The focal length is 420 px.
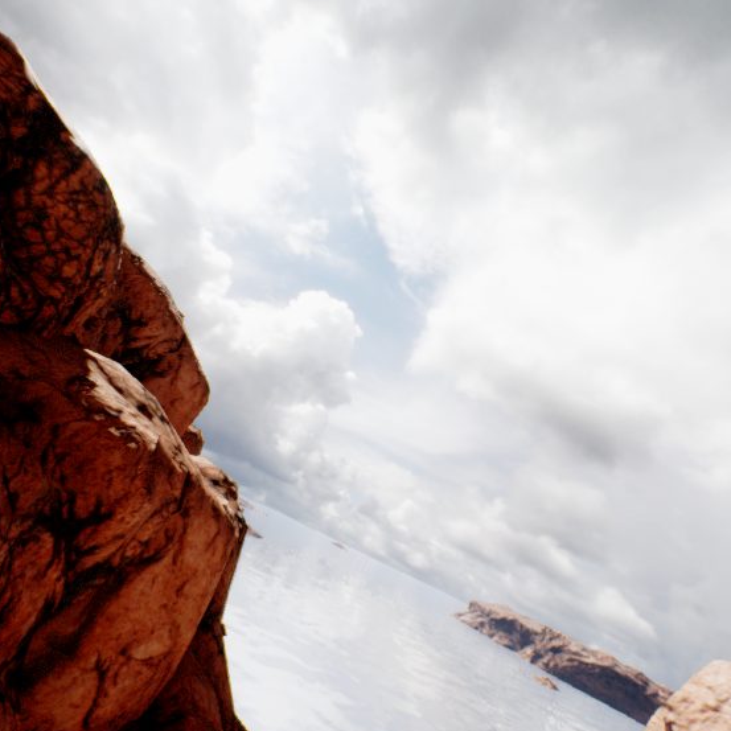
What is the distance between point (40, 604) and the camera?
36.6ft

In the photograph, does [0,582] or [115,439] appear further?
[115,439]

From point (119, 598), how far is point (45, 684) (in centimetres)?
298

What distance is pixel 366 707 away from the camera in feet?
155

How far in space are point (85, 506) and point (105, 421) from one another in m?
2.59

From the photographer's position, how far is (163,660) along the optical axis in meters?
18.4

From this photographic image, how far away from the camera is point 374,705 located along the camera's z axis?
4922cm

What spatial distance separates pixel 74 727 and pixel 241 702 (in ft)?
83.6

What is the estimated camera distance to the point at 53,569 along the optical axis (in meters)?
11.5

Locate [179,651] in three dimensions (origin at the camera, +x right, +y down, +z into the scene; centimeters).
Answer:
(-864, 1309, 1929)

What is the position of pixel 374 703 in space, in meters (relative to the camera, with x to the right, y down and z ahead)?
(0.85, 39.10, 49.60)

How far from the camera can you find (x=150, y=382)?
29.4 metres

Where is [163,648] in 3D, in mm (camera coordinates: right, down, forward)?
(-8897, 12326, 18297)

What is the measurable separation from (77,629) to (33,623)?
173 inches

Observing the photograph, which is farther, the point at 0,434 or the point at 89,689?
the point at 89,689

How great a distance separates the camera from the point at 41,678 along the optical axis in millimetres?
13697

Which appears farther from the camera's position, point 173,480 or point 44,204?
point 173,480

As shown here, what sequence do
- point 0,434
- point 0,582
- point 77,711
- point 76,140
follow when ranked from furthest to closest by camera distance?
point 77,711 → point 76,140 → point 0,434 → point 0,582

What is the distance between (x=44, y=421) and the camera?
39.1ft

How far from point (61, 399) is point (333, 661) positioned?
59.8 m

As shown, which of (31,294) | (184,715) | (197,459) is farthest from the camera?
(197,459)

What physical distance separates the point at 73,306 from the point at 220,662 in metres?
25.1

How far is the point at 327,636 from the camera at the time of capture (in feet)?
224
